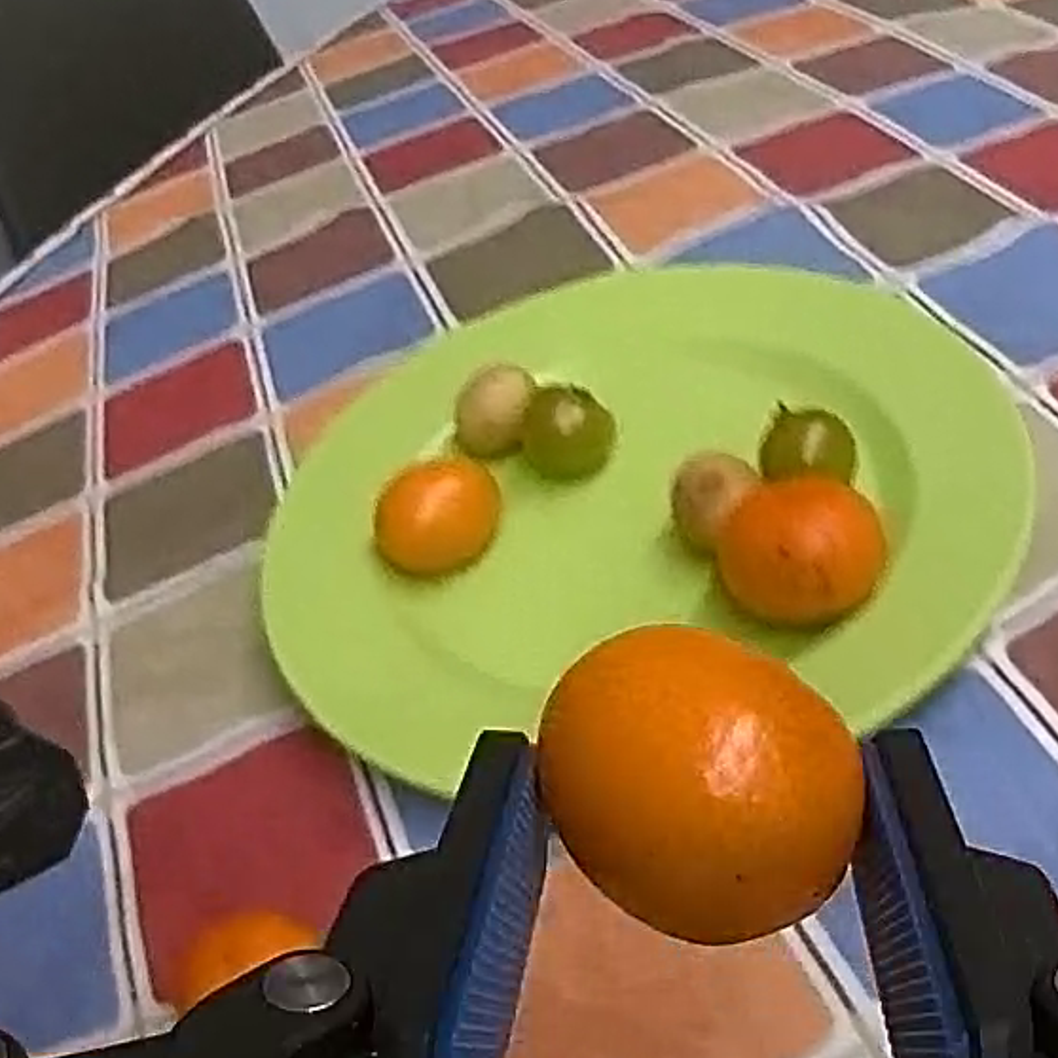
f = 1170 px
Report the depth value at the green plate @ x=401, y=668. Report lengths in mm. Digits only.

294

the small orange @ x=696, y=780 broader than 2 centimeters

Yes

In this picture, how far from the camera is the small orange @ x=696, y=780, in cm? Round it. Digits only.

10

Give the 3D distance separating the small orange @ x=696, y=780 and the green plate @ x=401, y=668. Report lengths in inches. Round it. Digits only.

8

